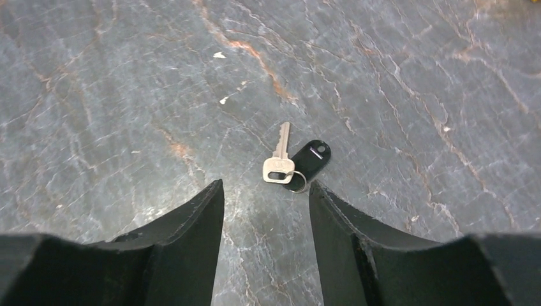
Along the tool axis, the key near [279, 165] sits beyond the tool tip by 4.9cm.
